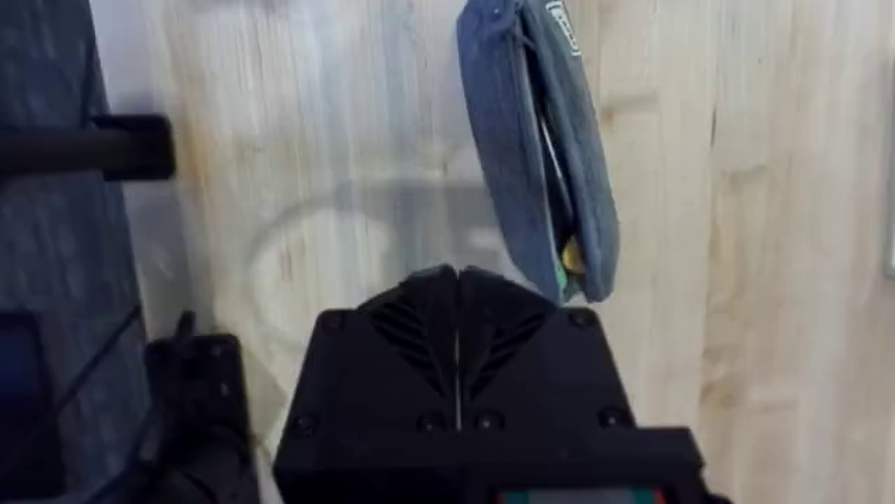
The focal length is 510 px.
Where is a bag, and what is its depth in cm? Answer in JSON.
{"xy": [539, 156], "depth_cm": 30.3}
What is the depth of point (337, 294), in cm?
40.2
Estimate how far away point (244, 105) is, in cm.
37.0
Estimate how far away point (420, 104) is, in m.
0.378
